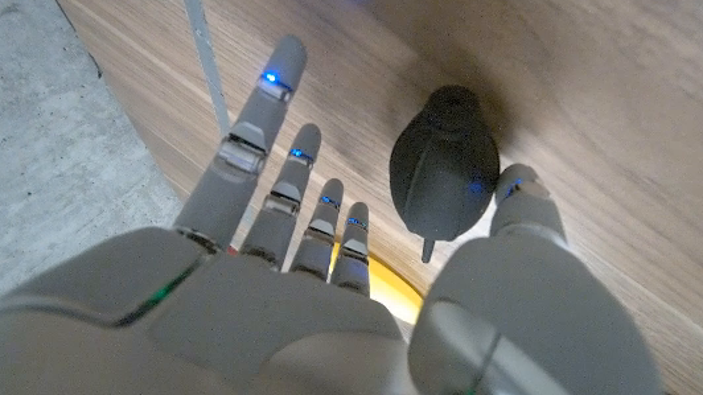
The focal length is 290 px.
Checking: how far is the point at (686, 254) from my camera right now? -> 13.2 centimeters
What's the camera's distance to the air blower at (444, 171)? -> 12.0 centimeters
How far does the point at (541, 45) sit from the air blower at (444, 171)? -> 5.6 centimeters
